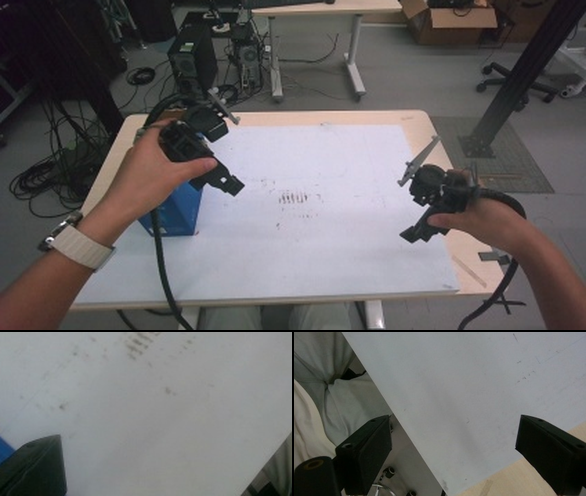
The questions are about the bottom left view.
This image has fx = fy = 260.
How much distance separates the camera from the point at (240, 472)?
Around 34.0 cm.
How far does the point at (165, 333) lie from the point of view of this shot?
It's 37.0 cm away.
Distance of the point at (131, 395) from the lens?
It's roughly 35.9 cm from the lens.
Estimate, in the real 3D scene, the distance from the point at (176, 359) to the point at (131, 395).
approx 7.9 cm
What's the camera's distance to the point at (82, 350)?
Its depth is about 37.0 cm.
